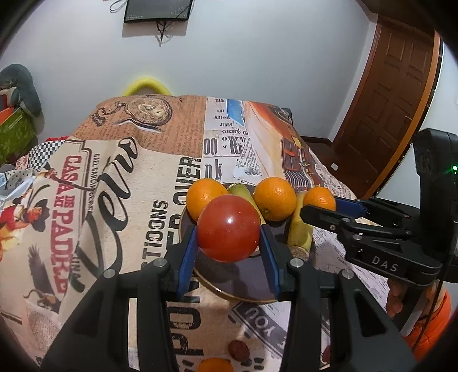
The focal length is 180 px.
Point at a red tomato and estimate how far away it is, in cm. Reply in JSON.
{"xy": [228, 228], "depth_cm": 10.3}
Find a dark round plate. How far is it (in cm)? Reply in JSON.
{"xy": [243, 281], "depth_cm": 18.2}
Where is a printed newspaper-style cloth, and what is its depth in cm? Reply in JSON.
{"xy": [114, 186], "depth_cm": 22.5}
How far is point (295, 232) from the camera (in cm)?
21.7
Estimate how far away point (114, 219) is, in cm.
20.2
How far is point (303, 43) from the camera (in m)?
1.017
